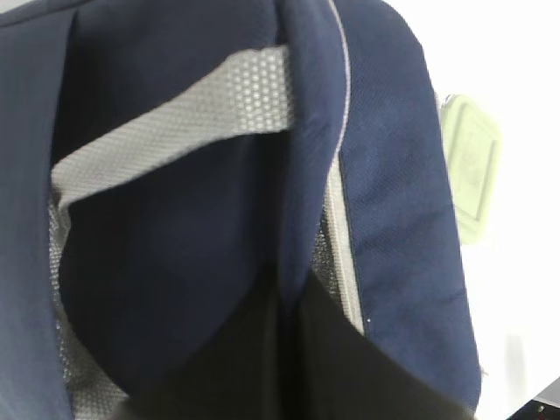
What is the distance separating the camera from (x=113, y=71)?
0.401 feet

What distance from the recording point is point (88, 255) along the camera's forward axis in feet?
0.419

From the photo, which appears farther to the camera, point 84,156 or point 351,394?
point 84,156

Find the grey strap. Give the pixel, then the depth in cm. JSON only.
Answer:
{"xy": [176, 122], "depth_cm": 10.2}

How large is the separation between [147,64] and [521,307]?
2.046 feet

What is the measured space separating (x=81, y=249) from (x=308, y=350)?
0.082 metres

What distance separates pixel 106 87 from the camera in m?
0.122

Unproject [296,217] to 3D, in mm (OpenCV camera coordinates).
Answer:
(4, 5, 101)

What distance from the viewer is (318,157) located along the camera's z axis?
0.099m

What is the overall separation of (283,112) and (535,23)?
72.1 centimetres

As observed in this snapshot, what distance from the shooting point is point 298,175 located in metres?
0.100

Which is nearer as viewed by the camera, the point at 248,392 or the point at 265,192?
the point at 248,392

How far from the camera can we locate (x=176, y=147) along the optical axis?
0.345 ft

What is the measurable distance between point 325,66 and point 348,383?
0.217 feet

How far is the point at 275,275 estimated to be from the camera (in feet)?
0.356

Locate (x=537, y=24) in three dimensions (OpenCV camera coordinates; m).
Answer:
(0.392, -0.259, 0.659)

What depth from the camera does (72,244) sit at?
127mm

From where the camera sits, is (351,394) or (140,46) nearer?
(351,394)
